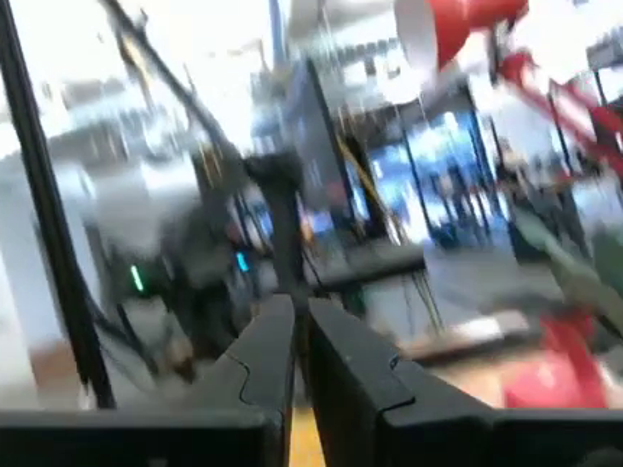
Along the viewing direction, how far away is the point at x=140, y=459? A rough figure will do.
Close to 3 centimetres.
the depth at the point at x=587, y=305? A rough figure will do.
It's 46 centimetres away.
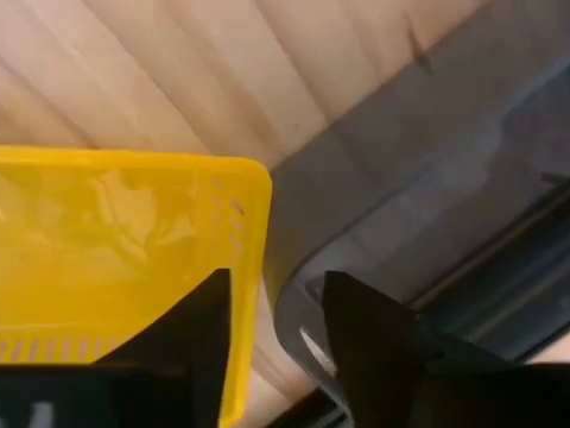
Along the viewing direction, how far away is the point at x=530, y=119? A rough figure will do.
Close to 23 centimetres.
the depth at the point at x=569, y=335? A rough figure will do.
It's 32 centimetres away.
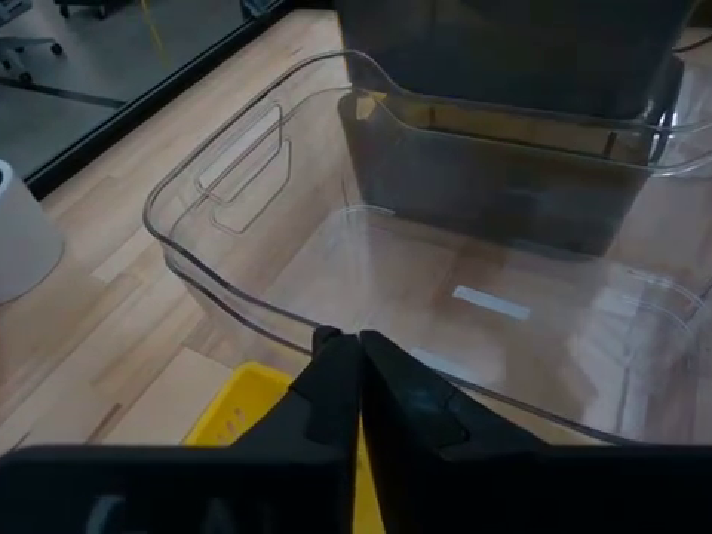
Along the viewing direction, how far away is the point at x=380, y=466? A rough figure will do.
Close to 8 centimetres.
the depth at the point at x=149, y=275? A rough figure will do.
It's 36 centimetres away.
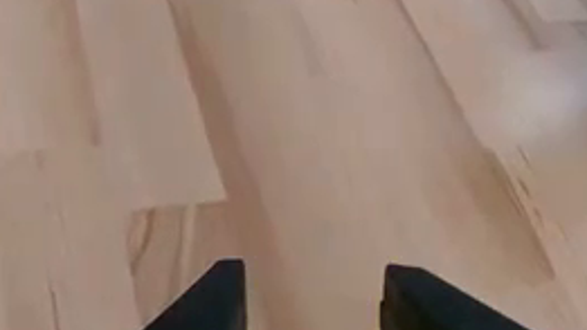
Along the viewing direction, how far away is the point at x=183, y=214? A rough figure will do.
Close to 30 centimetres.
the depth at the point at x=329, y=191? A rough figure will do.
It's 33 centimetres away.
